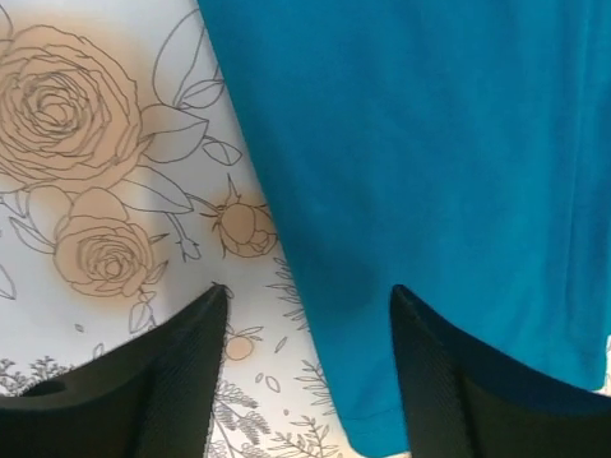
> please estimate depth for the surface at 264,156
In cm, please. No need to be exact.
It's about 13 centimetres away.
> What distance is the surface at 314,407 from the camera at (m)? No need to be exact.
Roughly 0.19 metres from the viewpoint.
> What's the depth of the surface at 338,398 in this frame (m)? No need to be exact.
0.18 metres from the camera.
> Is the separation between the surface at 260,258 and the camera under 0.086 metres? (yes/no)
no
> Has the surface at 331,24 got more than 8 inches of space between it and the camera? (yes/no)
no
